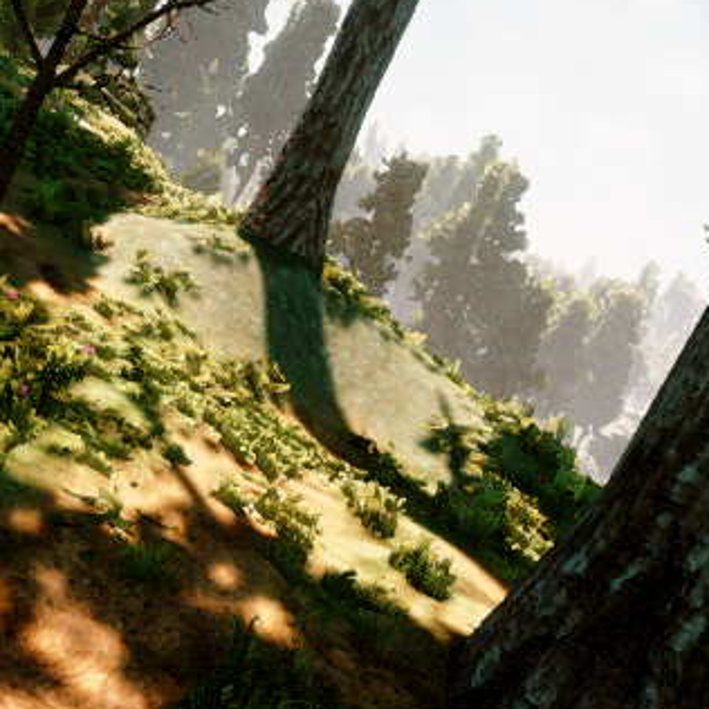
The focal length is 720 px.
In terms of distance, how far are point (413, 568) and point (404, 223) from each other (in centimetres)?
6372

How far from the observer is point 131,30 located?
5.21 m

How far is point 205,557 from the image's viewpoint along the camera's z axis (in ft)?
13.6

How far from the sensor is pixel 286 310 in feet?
26.4

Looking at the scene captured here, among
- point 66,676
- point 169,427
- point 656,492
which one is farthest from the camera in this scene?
point 169,427

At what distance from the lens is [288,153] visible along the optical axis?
8510mm

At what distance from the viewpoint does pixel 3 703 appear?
2.77 meters

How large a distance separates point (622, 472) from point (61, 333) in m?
3.99

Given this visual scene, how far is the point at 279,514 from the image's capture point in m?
4.76

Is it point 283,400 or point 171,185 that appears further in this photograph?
point 171,185

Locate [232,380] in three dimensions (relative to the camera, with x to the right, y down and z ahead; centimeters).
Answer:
(-113, 20, 652)

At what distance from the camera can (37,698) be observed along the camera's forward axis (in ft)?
9.38

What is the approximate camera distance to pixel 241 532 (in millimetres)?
4567

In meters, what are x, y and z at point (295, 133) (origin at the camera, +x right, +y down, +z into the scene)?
(-0.74, -2.75, 8.57)

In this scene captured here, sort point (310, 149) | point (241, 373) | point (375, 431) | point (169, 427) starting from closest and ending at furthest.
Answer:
1. point (169, 427)
2. point (241, 373)
3. point (375, 431)
4. point (310, 149)

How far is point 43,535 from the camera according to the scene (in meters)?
3.63

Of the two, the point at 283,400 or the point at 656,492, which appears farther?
the point at 283,400

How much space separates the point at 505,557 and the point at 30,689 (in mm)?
4059

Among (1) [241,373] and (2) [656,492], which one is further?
(1) [241,373]

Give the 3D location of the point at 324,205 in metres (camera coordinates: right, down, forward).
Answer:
(-0.38, -1.83, 8.56)

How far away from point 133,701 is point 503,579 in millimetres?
3313

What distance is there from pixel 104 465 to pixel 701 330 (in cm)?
330

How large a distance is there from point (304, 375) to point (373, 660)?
3916 millimetres
